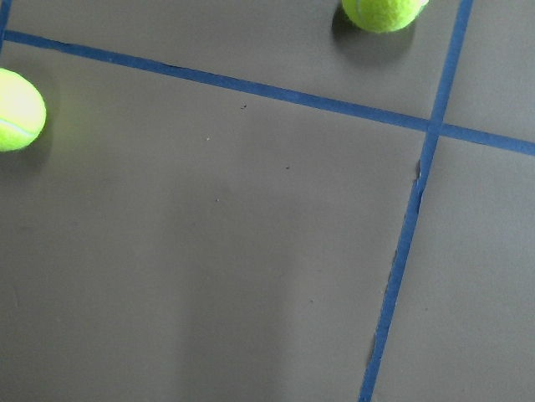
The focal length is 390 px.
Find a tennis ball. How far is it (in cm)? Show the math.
Position in the image: (22, 110)
Opposite edges: (22, 78), (22, 146)
Span in pixels = 146 − 78 = 68 px
Actual span ≈ 5.6 cm
Distance from the camera = focal length × actual span ÷ span in pixels = 390 × 5.6 ÷ 68 = 32.1 cm
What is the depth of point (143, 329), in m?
0.346
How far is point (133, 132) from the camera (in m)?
0.347
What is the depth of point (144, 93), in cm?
34.5
